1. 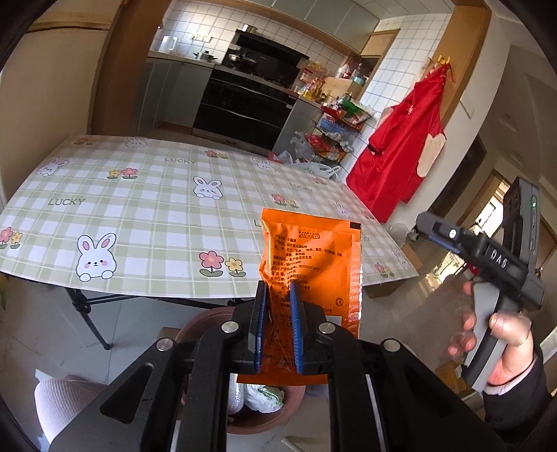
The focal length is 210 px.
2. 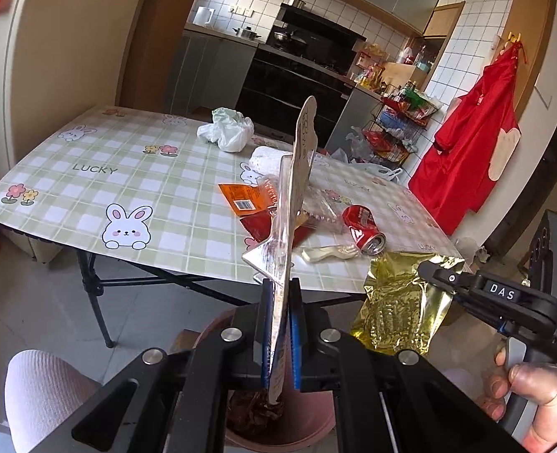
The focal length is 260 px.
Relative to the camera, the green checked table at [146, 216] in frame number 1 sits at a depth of 34.7 cm.
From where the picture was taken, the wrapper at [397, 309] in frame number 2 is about 22.8 cm away.
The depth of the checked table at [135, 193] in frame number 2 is 37.4 cm.
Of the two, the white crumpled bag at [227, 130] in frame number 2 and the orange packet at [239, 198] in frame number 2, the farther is the white crumpled bag.
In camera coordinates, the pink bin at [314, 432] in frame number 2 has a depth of 30.5 cm.
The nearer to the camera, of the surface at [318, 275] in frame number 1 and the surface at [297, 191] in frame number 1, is the surface at [318, 275] in frame number 1.
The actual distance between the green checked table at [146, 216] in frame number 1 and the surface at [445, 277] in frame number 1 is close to 333.5 cm.
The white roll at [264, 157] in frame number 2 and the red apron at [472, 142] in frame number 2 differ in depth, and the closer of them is the white roll.
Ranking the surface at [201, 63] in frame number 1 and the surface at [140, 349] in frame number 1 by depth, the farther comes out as the surface at [201, 63] in frame number 1.
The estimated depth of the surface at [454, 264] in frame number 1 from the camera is 293.8 cm.
